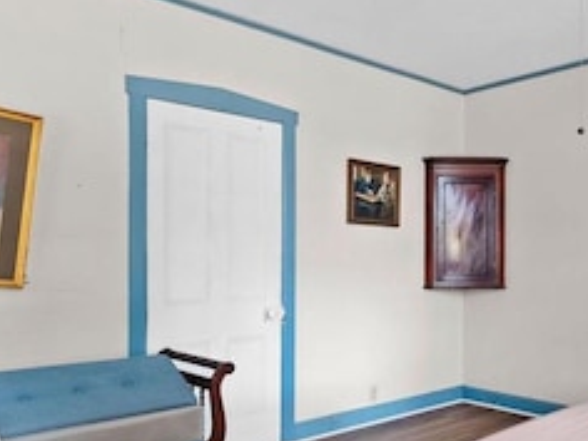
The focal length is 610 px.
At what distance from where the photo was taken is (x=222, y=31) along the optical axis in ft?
12.6

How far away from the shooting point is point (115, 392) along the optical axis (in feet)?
9.31

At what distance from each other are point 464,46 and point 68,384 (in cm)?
313

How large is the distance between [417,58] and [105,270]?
8.42 ft

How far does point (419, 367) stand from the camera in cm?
472

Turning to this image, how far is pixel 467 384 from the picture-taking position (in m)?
4.96

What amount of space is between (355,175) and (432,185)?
779 millimetres

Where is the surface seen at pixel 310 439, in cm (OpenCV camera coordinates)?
(16, 148, 408)

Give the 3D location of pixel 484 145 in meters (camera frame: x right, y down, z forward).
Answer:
(1.64, -0.62, 4.91)

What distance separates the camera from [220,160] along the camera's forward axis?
12.5ft

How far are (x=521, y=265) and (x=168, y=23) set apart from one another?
301 centimetres

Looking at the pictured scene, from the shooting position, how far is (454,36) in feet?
12.9

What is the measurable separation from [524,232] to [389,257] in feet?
3.55

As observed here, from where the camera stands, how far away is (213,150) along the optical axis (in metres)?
3.78

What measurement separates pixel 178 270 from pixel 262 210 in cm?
67

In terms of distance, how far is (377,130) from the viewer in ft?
15.0

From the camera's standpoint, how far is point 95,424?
261 centimetres

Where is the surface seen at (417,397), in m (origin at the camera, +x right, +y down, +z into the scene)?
(1.02, 1.41, 4.68)
